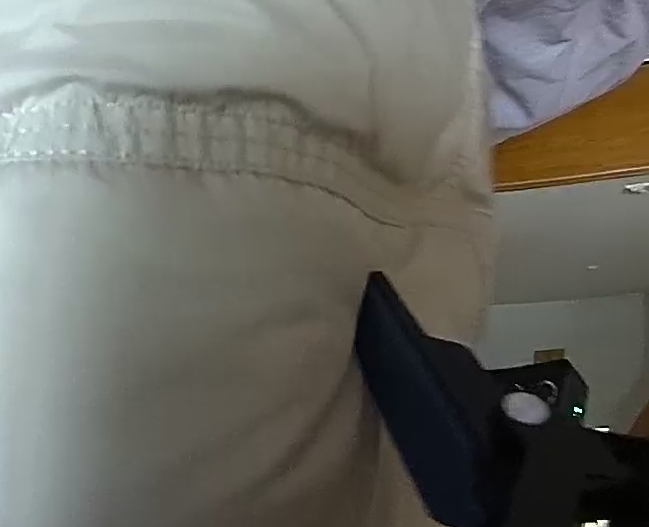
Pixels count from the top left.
**Question:** I need to know which is nearer the camera, the surface at <619, 14> or the pillow @ <162, 308>.
**Answer:** pillow @ <162, 308>

**Question:** closer one? the surface at <281, 313> / the surface at <541, 31>
**Answer:** surface at <281, 313>

**Question:** What distance is the surface at <366, 182> from the camera at? (in millimeters) Number only.
**Answer:** 114

**Question:** What's the front-to-back distance from the surface at <46, 435> to the surface at <292, 290>, relative to the camera? (in millimeters) Number only.
**Answer:** 24

**Question:** What's the range from the camera to the surface at <235, 418>? (in millimeters) Number only.
**Answer:** 91

